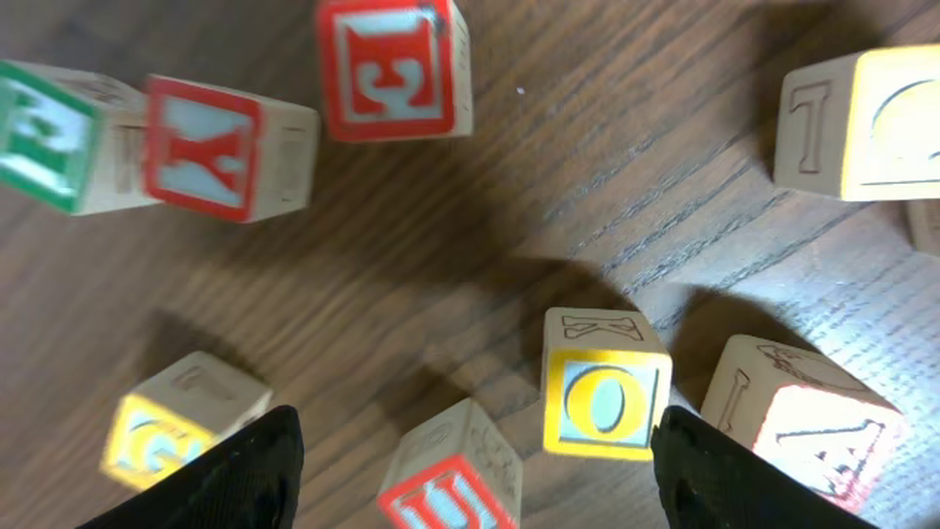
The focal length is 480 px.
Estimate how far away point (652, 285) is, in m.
0.139
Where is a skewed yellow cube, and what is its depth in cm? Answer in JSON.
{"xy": [605, 359], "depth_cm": 11.5}
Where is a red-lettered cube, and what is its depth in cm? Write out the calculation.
Location: (232, 140)
Opposite edges: (215, 214), (239, 93)
Size in pixels = sqrt((239 - 215)^2 + (214 - 93)^2) = 123 px
Real size: about 3.0 cm
Depth = focal length * real size / size in pixels = 480 * 3.0 / 123 = 11.7 cm
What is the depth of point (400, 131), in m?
0.108
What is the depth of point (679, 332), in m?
0.142
